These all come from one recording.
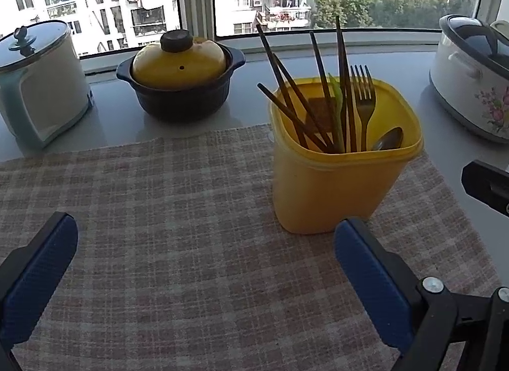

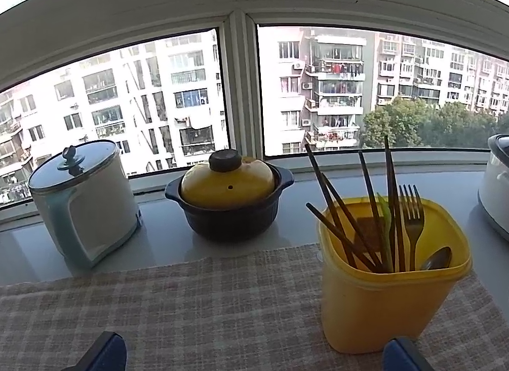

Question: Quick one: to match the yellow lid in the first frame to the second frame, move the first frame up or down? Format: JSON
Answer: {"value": "down"}

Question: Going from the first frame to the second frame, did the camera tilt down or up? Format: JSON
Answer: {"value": "up"}

